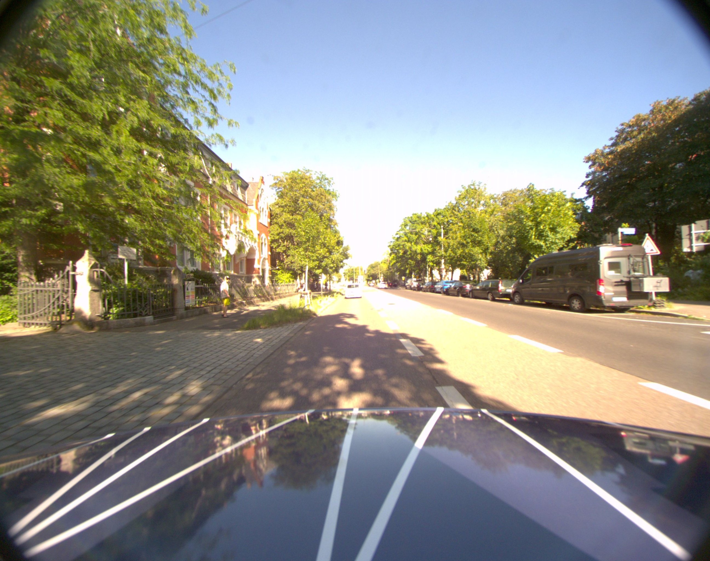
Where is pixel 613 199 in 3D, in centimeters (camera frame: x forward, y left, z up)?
(2631, -2708, 882)

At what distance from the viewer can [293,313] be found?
1088 centimetres

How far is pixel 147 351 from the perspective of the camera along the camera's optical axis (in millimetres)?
5872

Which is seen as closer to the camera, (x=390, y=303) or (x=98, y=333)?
(x=98, y=333)

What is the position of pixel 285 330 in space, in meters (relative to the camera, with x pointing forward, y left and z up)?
(8.94, 2.55, -1.68)

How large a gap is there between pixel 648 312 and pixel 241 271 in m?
31.3

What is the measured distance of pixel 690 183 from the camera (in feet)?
68.4

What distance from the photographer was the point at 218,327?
28.6ft

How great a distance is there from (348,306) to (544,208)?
13887mm

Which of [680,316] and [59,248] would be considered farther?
[59,248]

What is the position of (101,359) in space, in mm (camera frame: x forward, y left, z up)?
(5208, 5318, -1596)

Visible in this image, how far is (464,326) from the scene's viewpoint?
25.9ft

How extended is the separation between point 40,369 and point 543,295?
55.6ft

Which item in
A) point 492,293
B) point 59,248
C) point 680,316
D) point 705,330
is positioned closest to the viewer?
point 705,330

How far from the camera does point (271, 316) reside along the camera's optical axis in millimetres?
10706

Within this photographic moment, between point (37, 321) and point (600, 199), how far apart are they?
4283 centimetres

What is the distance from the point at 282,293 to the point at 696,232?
84.0 feet

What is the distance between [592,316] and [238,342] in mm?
12217

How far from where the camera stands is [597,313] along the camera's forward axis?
32.0 feet

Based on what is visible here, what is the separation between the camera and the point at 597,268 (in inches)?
375

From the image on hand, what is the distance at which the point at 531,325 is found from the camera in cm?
773

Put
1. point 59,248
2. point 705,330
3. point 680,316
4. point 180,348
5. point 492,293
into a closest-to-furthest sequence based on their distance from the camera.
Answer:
1. point 180,348
2. point 705,330
3. point 680,316
4. point 59,248
5. point 492,293

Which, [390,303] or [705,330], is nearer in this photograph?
[705,330]
